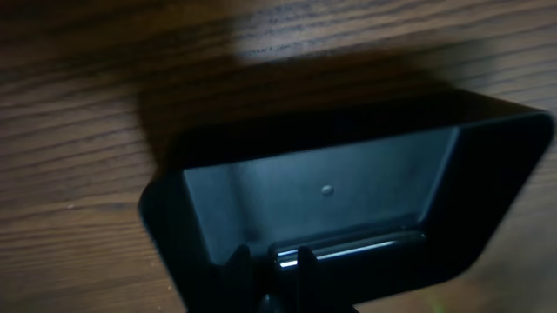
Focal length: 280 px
Is the point at (38, 56) farther from the camera than the point at (282, 181), or is it the other way around? Answer: The point at (282, 181) is the farther one.
Estimate the distance that separates the point at (38, 56) and the point at (457, 300). Give it in cm. Answer: About 43.2 cm.
Going by depth from the camera, is the point at (444, 138) the nearer one relative to the point at (96, 95)? Answer yes or no. Answer: No
